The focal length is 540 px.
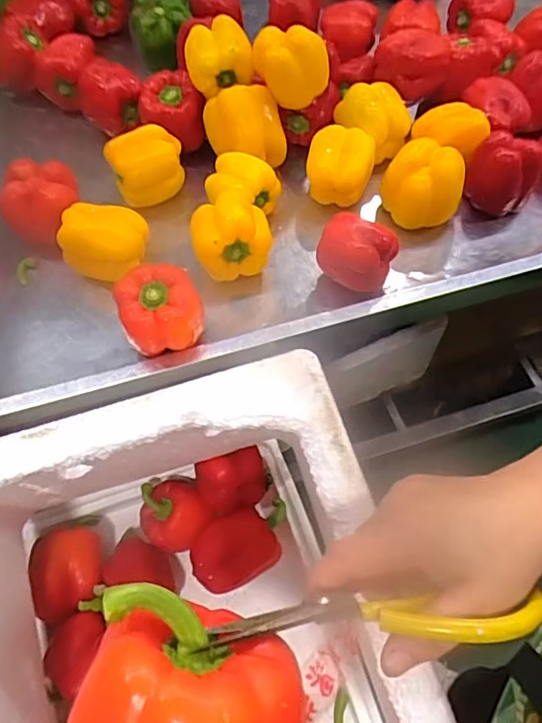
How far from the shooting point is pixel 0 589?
20.57 inches

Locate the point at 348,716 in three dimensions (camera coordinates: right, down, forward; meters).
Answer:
(0.086, 0.397, 0.608)

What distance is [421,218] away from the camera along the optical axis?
26.74 inches

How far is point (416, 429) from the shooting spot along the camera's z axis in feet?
3.835

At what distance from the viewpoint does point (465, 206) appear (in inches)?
27.81

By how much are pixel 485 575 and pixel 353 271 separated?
39.0 centimetres

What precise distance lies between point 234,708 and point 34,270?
23.17 inches

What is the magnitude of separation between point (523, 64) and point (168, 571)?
2.734 feet

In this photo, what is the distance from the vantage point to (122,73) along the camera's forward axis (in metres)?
0.740

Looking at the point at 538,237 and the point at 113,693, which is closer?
the point at 113,693

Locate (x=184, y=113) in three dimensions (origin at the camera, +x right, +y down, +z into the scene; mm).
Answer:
(-118, -336, 718)

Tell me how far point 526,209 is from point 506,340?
59.7cm

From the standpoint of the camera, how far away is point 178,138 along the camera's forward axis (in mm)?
728

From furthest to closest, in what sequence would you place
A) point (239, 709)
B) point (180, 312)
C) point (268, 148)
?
1. point (268, 148)
2. point (180, 312)
3. point (239, 709)

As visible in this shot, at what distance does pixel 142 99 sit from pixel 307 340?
0.422 m

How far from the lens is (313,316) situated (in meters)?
0.601

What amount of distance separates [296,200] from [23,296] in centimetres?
37.9

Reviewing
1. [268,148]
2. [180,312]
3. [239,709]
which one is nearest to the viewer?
[239,709]

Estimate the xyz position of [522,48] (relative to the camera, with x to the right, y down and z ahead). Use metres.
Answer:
(0.382, -0.473, 0.807)

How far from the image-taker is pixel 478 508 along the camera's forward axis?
295mm

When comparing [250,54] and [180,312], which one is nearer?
[180,312]

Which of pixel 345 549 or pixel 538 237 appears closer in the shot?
pixel 345 549

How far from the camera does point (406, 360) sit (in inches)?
41.87
